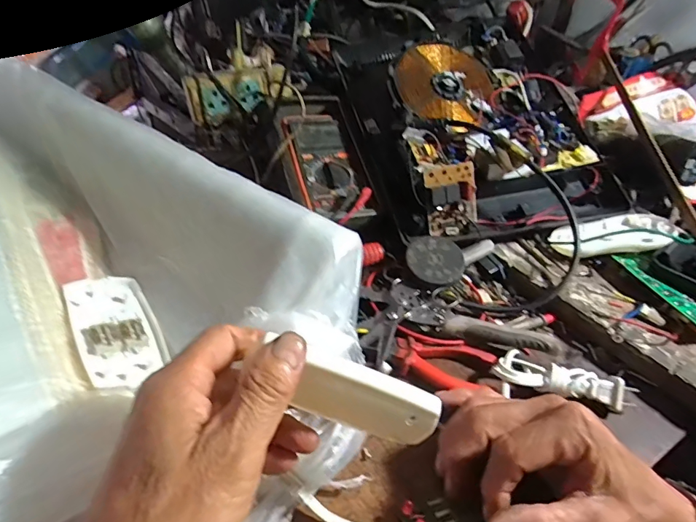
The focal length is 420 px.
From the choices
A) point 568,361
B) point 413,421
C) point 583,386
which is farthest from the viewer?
point 568,361

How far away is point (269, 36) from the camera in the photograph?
24.02 inches

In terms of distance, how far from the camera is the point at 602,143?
0.637 metres

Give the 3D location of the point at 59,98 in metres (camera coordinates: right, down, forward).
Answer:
(-0.267, -0.150, 0.385)

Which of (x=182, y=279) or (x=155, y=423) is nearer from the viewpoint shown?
(x=155, y=423)

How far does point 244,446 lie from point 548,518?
168 mm

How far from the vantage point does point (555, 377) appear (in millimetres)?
348

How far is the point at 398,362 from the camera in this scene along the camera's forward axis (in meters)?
0.360

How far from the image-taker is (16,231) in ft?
1.097

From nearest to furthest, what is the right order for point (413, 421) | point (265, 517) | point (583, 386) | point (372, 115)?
point (413, 421), point (265, 517), point (583, 386), point (372, 115)

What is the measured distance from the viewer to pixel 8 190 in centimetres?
36.5

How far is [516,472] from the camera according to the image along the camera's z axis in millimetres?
240

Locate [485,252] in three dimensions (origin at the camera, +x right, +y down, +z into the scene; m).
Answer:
(0.149, -0.009, 0.454)

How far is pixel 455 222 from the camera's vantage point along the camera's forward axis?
0.479 metres

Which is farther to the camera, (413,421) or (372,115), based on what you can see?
(372,115)

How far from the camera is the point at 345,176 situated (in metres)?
0.515

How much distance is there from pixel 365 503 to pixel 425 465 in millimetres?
50

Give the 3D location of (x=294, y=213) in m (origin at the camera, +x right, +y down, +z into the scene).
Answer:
(-0.041, -0.036, 0.314)

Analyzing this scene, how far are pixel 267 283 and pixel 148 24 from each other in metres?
0.373

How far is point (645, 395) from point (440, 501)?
0.229m

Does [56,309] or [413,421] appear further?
[56,309]

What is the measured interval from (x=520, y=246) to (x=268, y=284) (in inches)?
12.51

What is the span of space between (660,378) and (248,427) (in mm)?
363
